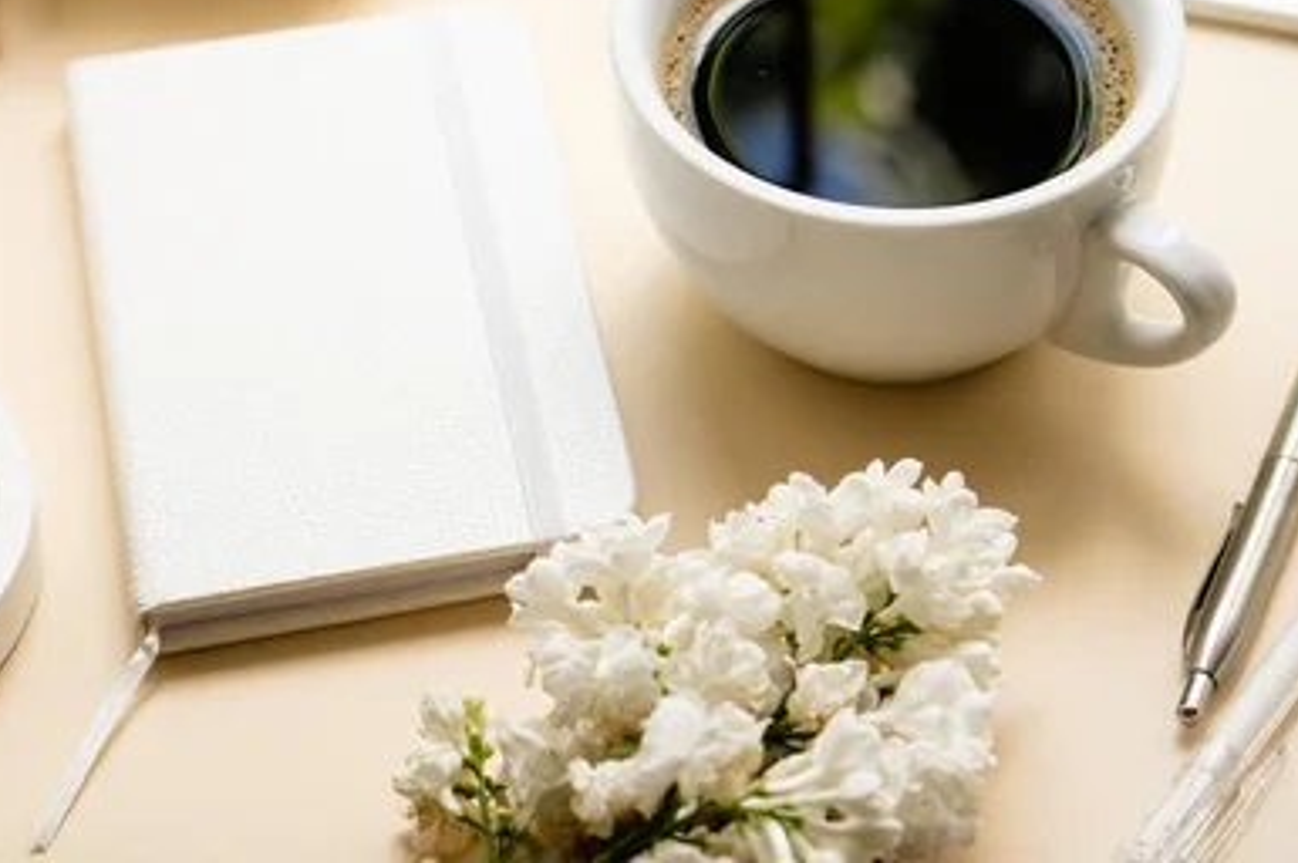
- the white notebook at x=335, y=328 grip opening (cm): 10
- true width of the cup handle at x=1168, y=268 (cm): 3
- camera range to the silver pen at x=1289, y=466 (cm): 76
